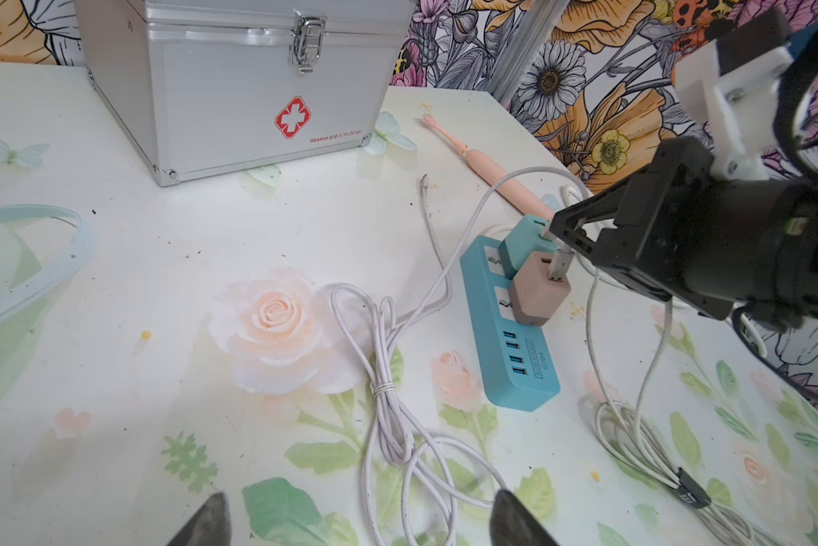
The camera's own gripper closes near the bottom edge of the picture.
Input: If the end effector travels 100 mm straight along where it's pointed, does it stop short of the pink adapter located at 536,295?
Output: yes
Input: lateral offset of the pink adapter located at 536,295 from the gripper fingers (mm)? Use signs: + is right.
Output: +144
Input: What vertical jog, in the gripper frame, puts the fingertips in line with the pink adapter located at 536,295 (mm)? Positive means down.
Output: +52
